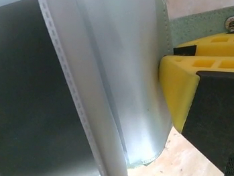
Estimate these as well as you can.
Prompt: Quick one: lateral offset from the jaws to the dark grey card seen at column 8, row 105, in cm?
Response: 3.6 to the left

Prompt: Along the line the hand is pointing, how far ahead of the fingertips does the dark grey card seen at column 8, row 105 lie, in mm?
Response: 12

